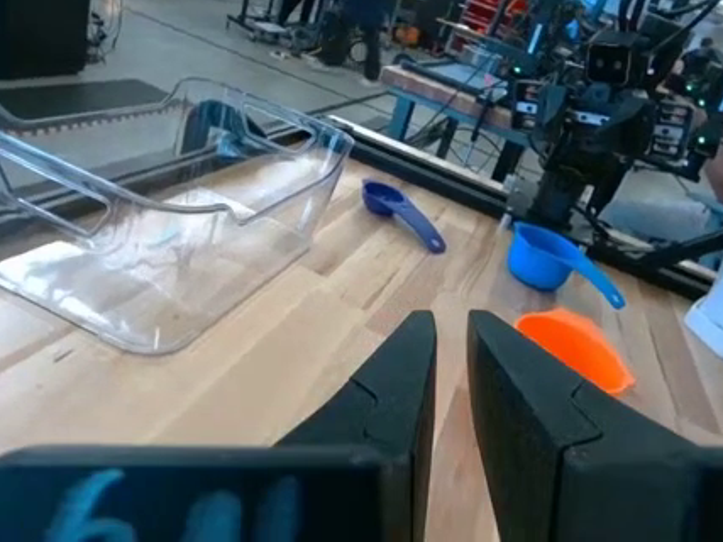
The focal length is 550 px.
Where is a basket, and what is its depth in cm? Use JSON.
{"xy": [134, 244], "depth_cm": 29.6}
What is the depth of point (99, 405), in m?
0.286
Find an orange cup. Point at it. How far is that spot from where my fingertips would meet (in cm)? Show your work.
Where the fingertips would meet: at (457, 338), depth ≈ 11.0 cm
Orange cup: at (562, 331), depth ≈ 42.2 cm
Ahead = object depth - fingertip depth = 42.2 - 11.0 = 31.2 cm
Right of the fingertips ≈ 11.0 cm
Down from the fingertips ≈ 4.9 cm
Distance = √(ahead² + right² + down²) = √(31.2² + 11.0² + 4.9²) = 33.4 cm
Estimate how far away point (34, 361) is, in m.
0.296
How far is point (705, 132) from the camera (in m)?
0.539
